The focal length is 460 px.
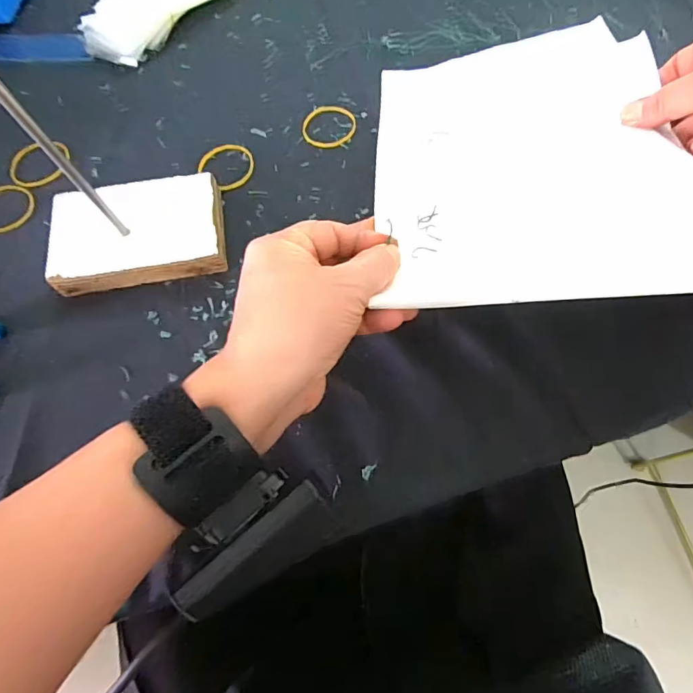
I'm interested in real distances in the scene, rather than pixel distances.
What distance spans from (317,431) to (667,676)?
0.951 m

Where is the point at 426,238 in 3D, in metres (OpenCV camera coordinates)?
(0.046, -0.060, 0.253)

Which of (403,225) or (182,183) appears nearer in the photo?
(403,225)

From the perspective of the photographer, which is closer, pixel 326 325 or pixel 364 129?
pixel 326 325

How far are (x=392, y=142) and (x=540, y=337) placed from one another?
0.539ft

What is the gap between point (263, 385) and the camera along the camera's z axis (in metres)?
0.191

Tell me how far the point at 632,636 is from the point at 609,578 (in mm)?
96

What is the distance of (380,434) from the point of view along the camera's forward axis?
0.846 ft

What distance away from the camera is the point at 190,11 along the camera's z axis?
0.418 metres

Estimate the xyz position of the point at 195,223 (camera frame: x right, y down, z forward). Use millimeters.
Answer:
(-93, -79, 306)

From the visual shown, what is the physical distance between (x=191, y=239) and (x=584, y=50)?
11.97 inches

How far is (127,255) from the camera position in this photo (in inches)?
11.85

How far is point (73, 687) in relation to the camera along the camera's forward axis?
0.947 m

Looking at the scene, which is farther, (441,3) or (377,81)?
(441,3)

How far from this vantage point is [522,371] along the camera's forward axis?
26.1 centimetres

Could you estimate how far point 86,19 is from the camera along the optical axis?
0.394 m

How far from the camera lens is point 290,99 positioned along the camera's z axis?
1.213 feet

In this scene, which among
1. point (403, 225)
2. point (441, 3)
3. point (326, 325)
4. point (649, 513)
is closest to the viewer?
point (326, 325)

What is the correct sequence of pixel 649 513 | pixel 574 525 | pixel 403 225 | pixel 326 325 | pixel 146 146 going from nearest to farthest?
pixel 326 325 → pixel 403 225 → pixel 146 146 → pixel 574 525 → pixel 649 513

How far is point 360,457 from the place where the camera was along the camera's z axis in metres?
0.254

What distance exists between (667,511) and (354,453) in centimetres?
92.6

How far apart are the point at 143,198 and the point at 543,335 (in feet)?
0.887

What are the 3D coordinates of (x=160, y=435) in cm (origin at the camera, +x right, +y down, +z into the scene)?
(-6.5, 3.1, 17.7)
